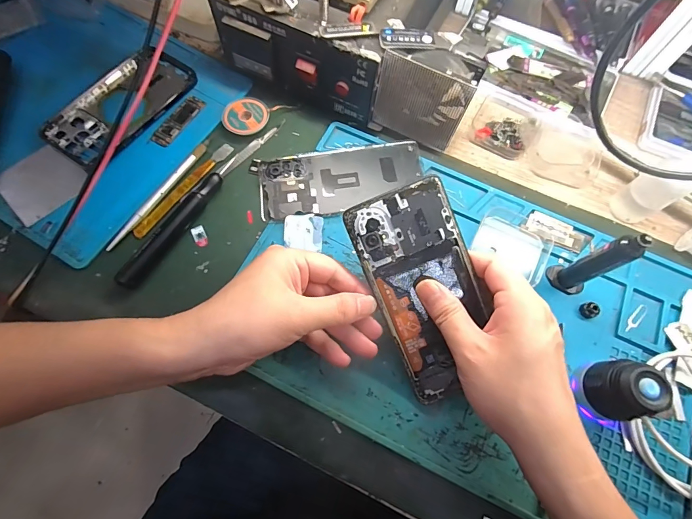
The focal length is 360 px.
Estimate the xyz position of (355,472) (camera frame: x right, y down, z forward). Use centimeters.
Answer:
(0.7, 15.5, 26.6)

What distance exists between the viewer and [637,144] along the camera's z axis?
380 millimetres

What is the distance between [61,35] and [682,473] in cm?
67.9

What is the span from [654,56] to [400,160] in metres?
0.30

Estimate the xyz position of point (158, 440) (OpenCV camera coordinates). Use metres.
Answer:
(-0.483, 0.466, 0.940)

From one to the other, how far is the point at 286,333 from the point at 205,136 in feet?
0.77

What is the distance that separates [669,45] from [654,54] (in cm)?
1.3

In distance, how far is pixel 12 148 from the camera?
33.8 cm

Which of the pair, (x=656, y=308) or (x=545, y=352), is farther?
(x=656, y=308)

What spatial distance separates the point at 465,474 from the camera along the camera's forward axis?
265 millimetres

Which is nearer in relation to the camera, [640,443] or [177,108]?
[640,443]

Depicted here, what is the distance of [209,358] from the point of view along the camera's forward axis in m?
0.22

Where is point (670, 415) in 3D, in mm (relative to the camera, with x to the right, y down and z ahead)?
(253, 122, 285)

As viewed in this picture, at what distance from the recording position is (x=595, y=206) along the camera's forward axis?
1.163ft

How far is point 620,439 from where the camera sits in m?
0.28

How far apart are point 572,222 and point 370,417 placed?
0.831 feet

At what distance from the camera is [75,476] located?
0.88 meters

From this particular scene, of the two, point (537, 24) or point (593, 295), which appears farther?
point (537, 24)

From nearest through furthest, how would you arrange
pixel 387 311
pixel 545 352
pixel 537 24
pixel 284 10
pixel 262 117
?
1. pixel 545 352
2. pixel 387 311
3. pixel 284 10
4. pixel 262 117
5. pixel 537 24

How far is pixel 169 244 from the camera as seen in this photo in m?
0.32

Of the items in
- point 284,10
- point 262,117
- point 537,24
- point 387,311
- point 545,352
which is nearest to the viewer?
point 545,352

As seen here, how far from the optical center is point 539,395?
0.654 feet

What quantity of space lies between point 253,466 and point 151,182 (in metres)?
0.35
